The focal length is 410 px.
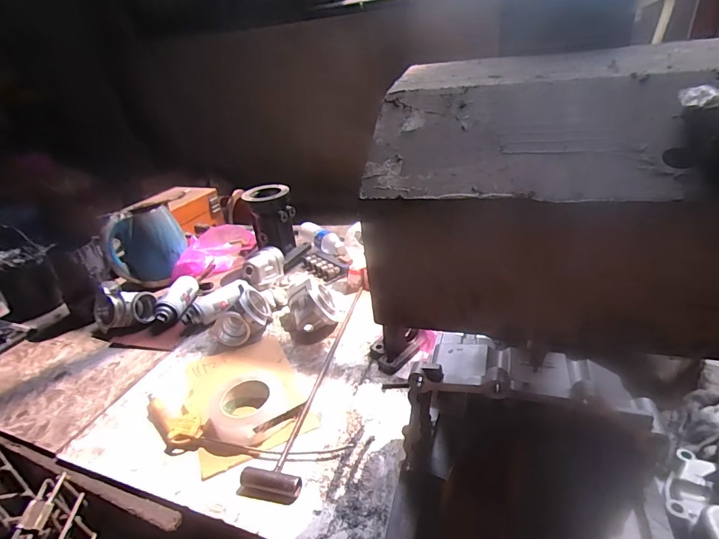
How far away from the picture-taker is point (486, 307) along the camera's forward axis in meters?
0.289

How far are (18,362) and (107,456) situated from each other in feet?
1.326

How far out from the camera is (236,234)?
1262 mm

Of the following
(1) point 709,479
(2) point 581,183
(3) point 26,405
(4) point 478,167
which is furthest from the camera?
(3) point 26,405

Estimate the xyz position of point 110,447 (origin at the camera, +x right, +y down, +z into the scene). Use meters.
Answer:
(-0.401, 0.287, 0.662)

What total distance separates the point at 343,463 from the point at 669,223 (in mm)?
523

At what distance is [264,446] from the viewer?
2.089 ft

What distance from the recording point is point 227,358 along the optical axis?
0.834 m

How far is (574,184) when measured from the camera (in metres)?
0.232

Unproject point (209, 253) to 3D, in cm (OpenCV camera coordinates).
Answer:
(-43.5, -4.6, 119.2)

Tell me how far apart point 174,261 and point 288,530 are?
86.3 cm

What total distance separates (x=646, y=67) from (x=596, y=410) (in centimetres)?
27.8

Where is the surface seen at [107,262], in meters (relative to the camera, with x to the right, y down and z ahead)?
(-0.658, -0.018, 1.073)

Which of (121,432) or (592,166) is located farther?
(121,432)

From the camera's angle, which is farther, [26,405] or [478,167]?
[26,405]

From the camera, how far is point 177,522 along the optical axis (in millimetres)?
558

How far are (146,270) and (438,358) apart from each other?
102.6cm

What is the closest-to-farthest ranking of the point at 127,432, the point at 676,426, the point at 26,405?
the point at 676,426, the point at 127,432, the point at 26,405

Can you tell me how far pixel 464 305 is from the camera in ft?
0.954

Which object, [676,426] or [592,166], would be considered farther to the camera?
[676,426]

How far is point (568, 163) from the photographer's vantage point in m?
0.241

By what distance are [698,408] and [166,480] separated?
75.5cm

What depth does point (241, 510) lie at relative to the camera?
0.554 metres
